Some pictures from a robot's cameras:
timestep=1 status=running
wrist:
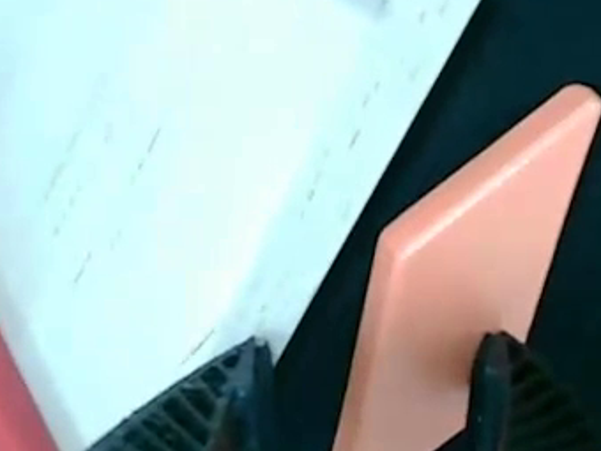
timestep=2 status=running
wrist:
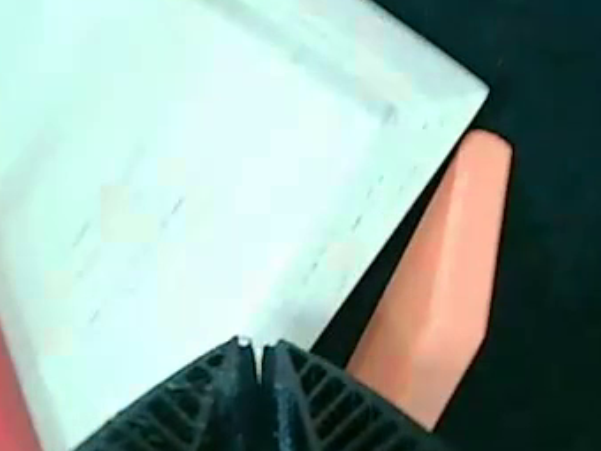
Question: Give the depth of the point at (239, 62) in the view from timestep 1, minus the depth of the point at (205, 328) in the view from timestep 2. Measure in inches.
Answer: -1.2 inches

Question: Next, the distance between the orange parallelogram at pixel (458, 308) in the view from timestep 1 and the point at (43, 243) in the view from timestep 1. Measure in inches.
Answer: 2.5 inches

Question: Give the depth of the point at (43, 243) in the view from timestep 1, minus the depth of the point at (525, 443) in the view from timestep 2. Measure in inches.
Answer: -1.1 inches

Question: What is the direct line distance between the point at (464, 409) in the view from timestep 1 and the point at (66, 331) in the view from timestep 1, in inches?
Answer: 2.6 inches

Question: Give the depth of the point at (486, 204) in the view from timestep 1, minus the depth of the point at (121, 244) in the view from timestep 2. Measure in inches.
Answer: -1.0 inches

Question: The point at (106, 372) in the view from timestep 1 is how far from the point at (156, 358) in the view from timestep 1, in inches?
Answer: 0.3 inches

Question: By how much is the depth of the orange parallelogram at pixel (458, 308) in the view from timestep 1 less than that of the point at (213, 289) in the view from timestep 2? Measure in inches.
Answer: 0.8 inches

